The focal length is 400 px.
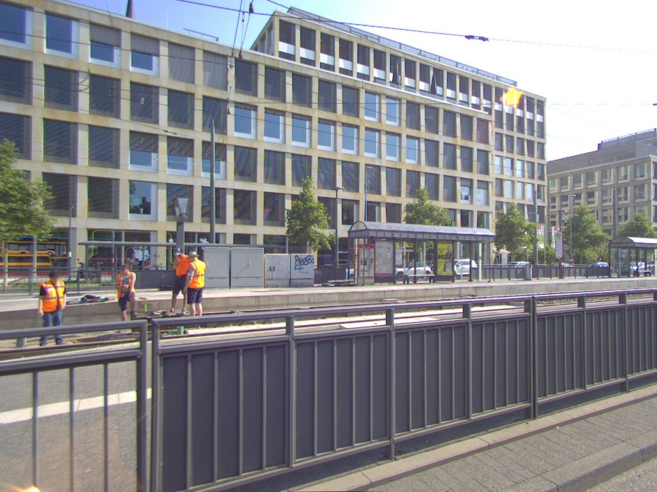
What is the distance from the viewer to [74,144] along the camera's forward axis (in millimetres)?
30289

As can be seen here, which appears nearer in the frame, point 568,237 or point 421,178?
point 421,178

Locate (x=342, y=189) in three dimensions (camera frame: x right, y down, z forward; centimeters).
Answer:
(145, -543, 4051)

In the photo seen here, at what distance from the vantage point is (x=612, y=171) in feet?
245

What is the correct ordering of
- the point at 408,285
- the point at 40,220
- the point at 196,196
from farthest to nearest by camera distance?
the point at 196,196
the point at 40,220
the point at 408,285

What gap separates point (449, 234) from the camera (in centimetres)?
2064

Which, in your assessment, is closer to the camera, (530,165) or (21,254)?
(21,254)

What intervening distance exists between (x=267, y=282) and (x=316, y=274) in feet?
8.49

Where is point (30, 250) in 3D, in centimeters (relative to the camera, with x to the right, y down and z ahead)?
(-2090, 28, 2896)

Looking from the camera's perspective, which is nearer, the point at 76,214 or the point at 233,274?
the point at 233,274

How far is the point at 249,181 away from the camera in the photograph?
36008 millimetres

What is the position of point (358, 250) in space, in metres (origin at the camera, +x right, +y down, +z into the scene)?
(1.45, 0.22, 19.58)

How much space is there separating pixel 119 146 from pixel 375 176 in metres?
24.0

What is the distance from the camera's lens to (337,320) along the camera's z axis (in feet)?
32.6

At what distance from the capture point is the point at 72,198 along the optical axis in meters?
30.2

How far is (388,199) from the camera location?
43325mm

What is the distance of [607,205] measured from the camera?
75.6m

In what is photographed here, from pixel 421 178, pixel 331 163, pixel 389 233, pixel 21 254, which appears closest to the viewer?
pixel 389 233

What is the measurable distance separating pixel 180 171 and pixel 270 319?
2615 centimetres

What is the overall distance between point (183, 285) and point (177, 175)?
82.5 ft

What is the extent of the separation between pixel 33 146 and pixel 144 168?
7.07m

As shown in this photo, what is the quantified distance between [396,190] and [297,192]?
50.5 feet

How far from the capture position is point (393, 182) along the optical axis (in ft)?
144
